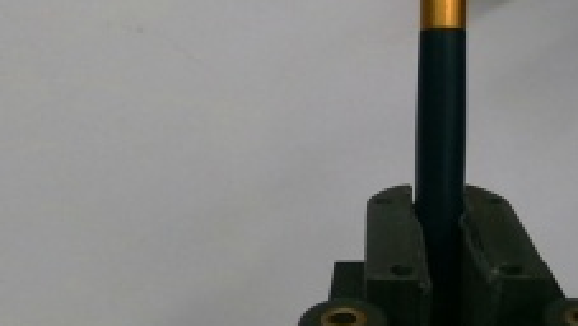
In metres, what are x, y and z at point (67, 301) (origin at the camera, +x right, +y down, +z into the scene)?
(-0.077, 0.049, 0.205)

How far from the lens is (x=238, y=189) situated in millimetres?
227

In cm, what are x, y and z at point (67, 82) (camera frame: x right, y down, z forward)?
(-10.4, -3.7, 28.6)

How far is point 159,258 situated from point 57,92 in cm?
11.5

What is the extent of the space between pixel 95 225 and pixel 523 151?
17.3cm

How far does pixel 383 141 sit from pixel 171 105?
0.099 m

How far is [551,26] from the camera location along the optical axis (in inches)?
10.57

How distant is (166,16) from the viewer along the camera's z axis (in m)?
0.312

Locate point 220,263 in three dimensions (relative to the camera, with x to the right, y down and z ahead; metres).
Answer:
(-0.024, 0.037, 0.206)

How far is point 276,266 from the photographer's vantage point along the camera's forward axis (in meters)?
0.202

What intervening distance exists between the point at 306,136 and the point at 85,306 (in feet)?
0.352

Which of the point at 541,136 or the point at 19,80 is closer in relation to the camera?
the point at 541,136

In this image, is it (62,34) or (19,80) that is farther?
(62,34)

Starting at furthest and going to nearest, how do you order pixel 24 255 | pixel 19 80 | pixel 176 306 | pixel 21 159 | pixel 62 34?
pixel 62 34, pixel 19 80, pixel 21 159, pixel 24 255, pixel 176 306

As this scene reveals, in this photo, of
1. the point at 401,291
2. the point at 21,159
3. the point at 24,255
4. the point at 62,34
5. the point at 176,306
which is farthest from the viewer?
the point at 62,34

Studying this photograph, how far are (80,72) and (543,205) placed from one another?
22.4 centimetres

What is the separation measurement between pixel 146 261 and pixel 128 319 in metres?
0.023

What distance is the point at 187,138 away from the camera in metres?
0.251

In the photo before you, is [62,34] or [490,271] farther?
[62,34]

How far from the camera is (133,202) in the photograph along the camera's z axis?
0.231 meters

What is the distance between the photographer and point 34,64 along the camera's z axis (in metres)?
0.298

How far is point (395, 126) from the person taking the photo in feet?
0.781

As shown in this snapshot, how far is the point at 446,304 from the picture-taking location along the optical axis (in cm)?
8.1
